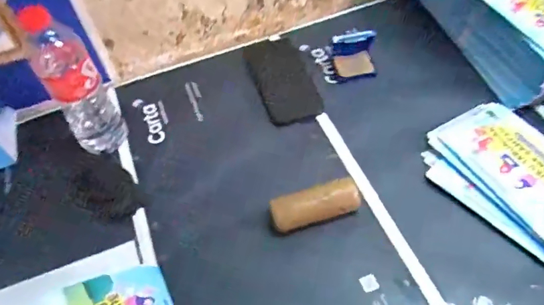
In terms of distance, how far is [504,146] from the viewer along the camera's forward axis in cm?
57.0

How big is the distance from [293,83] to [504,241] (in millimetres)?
374

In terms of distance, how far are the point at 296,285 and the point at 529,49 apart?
17.42 inches

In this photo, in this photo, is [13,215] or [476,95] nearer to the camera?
[13,215]

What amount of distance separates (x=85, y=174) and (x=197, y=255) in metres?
0.223

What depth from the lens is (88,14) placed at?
2.116 ft

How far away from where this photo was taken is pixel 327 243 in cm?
53.2

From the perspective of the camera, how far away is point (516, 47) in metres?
0.615

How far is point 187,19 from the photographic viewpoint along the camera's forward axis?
0.718 meters

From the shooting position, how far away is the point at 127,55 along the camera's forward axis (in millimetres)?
724

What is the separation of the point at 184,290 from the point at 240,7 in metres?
0.468

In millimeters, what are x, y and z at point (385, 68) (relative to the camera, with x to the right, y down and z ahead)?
(206, -152, 798)

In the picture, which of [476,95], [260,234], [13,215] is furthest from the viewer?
[476,95]

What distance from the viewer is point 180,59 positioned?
0.770 meters

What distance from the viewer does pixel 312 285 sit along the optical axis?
0.510 meters

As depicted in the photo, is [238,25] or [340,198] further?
[238,25]

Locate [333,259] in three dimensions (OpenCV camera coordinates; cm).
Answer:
(7.3, 12.7, 52.1)

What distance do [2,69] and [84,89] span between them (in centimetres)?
22.5

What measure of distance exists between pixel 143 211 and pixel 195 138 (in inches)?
5.42

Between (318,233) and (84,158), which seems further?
(84,158)

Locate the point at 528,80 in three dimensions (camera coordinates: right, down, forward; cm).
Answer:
(35.5, -9.9, 60.8)

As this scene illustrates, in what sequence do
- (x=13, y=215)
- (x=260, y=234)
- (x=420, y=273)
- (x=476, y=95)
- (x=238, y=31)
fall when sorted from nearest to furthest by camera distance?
(x=420, y=273) < (x=260, y=234) < (x=13, y=215) < (x=476, y=95) < (x=238, y=31)

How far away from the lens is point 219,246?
0.547 meters
